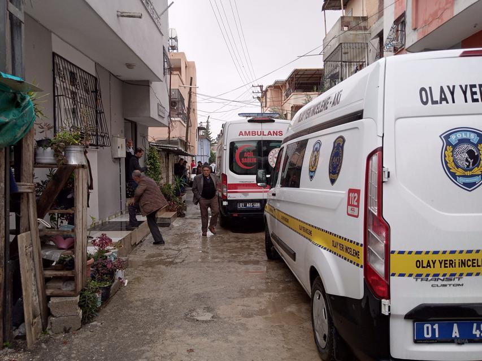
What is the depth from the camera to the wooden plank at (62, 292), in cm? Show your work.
Opposite edges: (45, 292), (78, 293)
Real span parallel to the image plane ~ 32.7 cm
Span in the image = sqrt((78 - 45)**2 + (293 - 292)**2) = 33 px
Focal length ~ 370 px
Depth = focal length * real span / span in the image = 370 * 32.7 / 33 = 366.6 cm
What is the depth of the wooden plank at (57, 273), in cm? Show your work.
Opposite edges: (43, 273), (74, 273)
Real span parallel to the image plane ~ 31.0 cm
Span in the image = 74 - 43 = 31 px
Depth = focal length * real span / span in the image = 370 * 31.0 / 31 = 370.0 cm
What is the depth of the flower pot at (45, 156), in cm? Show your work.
Opposite edges: (35, 157), (55, 157)
Real span parallel to the image plane ~ 20.4 cm
Span in the image = 55 - 35 = 20 px
Depth = focal length * real span / span in the image = 370 * 20.4 / 20 = 377.4 cm
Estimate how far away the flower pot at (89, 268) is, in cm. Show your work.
Opposite edges: (91, 258), (87, 277)
Real span parallel to the image plane ~ 22.5 cm
Span in the image = sqrt((91 - 87)**2 + (277 - 258)**2) = 19 px
Depth = focal length * real span / span in the image = 370 * 22.5 / 19 = 438.2 cm
